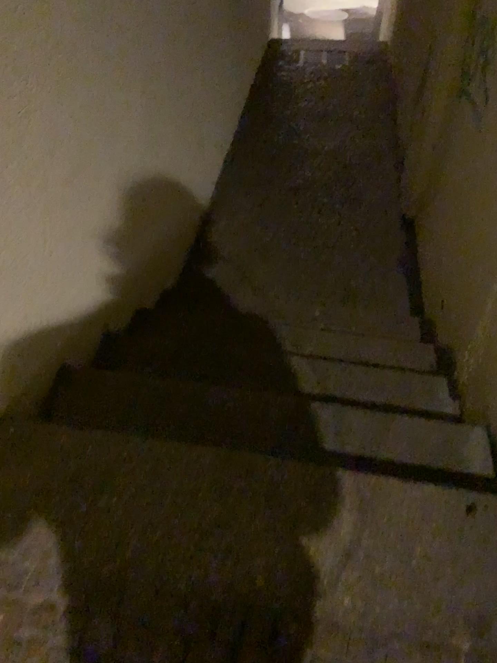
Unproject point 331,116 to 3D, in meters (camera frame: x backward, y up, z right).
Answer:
(-4.81, 1.82, 0.74)

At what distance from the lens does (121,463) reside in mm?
1354

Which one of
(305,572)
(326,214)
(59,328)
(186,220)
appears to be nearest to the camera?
(305,572)

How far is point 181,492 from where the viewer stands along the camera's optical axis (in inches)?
51.1

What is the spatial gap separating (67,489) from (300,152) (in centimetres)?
356

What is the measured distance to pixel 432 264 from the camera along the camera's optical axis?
2699 mm

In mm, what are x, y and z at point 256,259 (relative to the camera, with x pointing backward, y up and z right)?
(-3266, 390, 53)

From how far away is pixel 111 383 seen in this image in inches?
69.2

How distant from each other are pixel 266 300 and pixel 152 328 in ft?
2.67

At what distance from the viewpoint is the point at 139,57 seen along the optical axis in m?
2.22

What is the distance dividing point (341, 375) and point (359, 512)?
846mm

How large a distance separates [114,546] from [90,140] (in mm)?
1297

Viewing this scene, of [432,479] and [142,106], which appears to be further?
[142,106]

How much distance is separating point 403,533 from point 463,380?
97 centimetres

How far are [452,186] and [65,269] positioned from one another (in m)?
1.76

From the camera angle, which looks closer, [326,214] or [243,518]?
[243,518]

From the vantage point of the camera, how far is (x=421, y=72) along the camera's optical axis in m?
3.26

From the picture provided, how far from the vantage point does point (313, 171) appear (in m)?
4.07

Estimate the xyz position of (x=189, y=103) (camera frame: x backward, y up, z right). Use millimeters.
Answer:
(-3053, 1227, -325)

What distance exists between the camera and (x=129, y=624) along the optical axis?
109 cm

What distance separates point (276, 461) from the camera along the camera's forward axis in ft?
4.68

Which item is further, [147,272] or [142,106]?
[147,272]

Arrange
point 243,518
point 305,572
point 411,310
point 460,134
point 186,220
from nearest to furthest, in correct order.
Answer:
point 305,572 < point 243,518 < point 460,134 < point 411,310 < point 186,220
